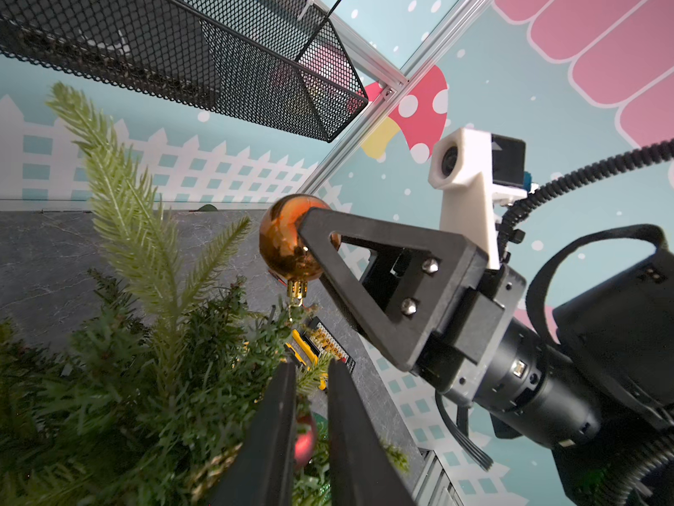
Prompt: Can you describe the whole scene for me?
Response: A black robotic gripper with a small white camera mount holds a shiny orange-gold ornament next to an artificial evergreen tree. A black mesh basket is overhead, and the dark tips of another gripper reach in from the bottom. Behind them are a grey floor and pastel walls printed with a white picket fence, white dots and pink shapes.

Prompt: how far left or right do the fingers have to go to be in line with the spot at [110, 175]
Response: 0.086 m to the left

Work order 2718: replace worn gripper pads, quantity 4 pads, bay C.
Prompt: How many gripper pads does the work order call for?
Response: 4 pads

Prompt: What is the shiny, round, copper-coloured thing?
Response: A Christmas bauble

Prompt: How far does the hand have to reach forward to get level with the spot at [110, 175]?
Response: Approximately 0.061 m

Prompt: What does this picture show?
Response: A black robot arm holds a shiny ornament above the green branches of an artificial Christmas tree.

